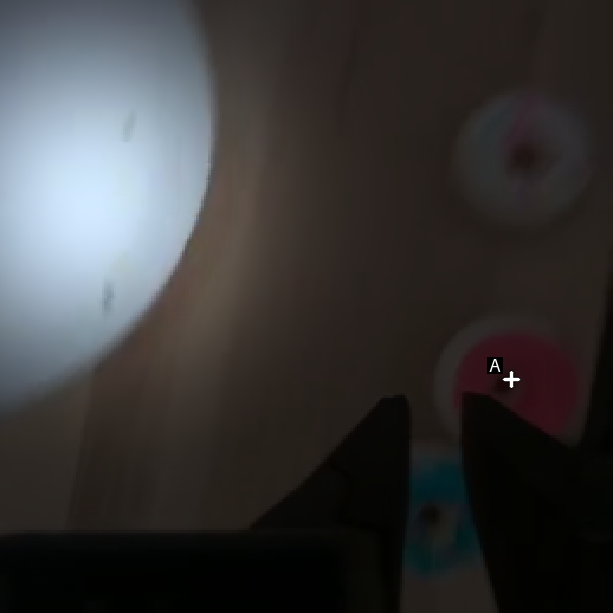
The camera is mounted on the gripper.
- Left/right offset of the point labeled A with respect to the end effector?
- Right 3.6 centimeters.
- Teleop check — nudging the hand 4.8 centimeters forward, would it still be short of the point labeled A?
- Yep.
